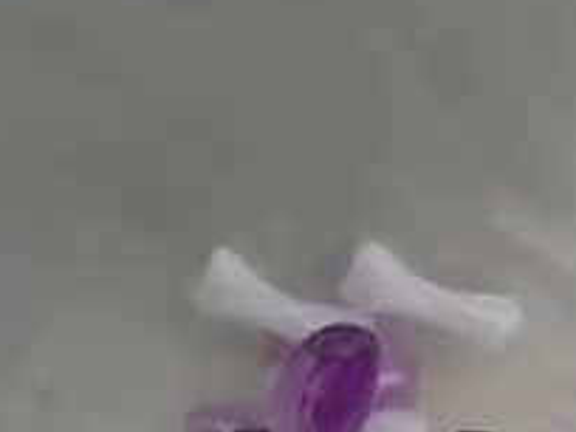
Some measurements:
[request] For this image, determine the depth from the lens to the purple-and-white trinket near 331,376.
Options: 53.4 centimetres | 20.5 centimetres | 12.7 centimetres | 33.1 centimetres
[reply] 12.7 centimetres
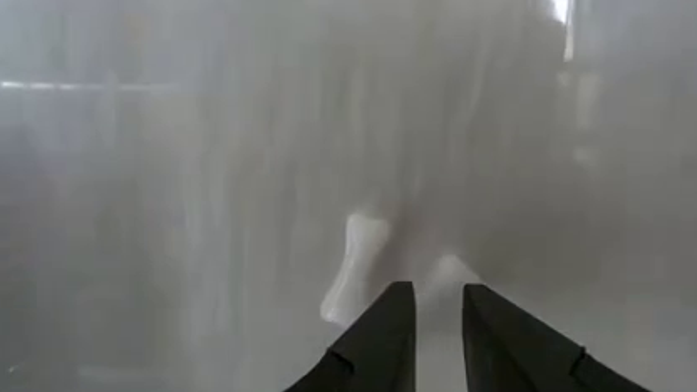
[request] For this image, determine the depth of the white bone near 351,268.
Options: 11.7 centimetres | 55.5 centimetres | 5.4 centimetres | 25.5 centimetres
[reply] 11.7 centimetres
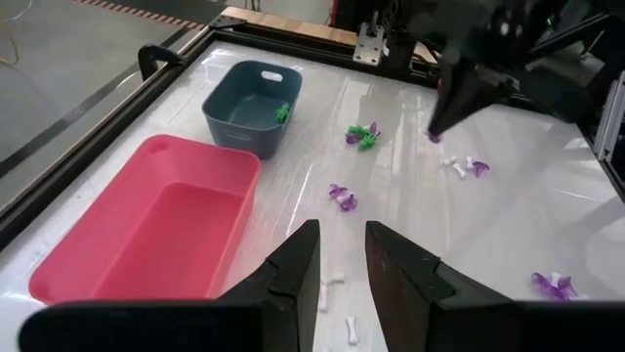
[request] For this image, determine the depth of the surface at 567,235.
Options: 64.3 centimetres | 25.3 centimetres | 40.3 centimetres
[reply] 40.3 centimetres
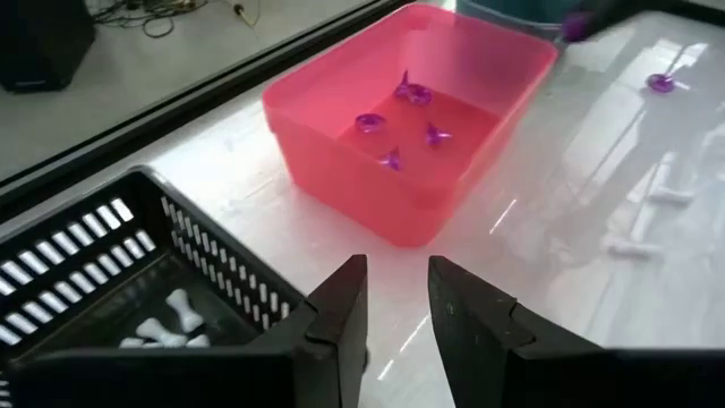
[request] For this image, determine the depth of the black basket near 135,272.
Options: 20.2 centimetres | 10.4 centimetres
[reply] 20.2 centimetres
